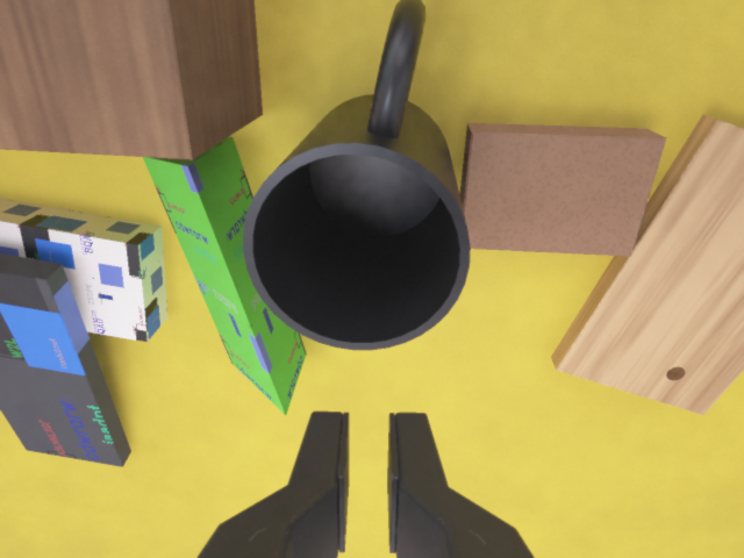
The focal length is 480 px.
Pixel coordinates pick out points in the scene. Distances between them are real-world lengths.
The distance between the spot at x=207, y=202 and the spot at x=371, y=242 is 7.7 cm.
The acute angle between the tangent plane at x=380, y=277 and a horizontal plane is 90 deg.
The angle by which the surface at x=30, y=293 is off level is 11 deg.
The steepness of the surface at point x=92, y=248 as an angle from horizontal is 0 deg.
